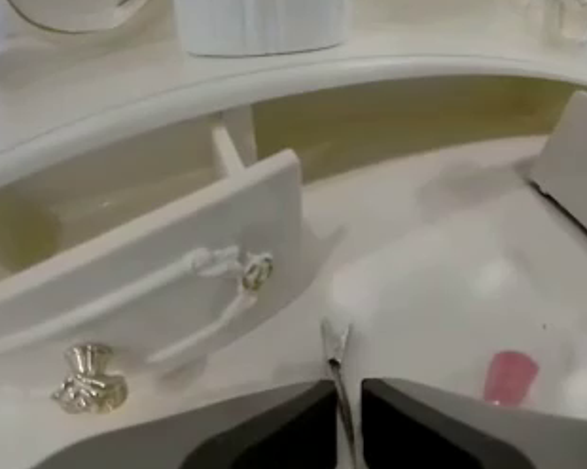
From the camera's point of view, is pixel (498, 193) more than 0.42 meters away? no
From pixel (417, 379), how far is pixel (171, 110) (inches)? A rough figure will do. 6 inches
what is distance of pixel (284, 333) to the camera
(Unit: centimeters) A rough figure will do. 13 centimeters
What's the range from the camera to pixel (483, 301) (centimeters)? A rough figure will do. 13 centimeters
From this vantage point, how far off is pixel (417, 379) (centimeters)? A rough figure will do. 11 centimeters
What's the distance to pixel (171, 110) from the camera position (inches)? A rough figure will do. 4 inches
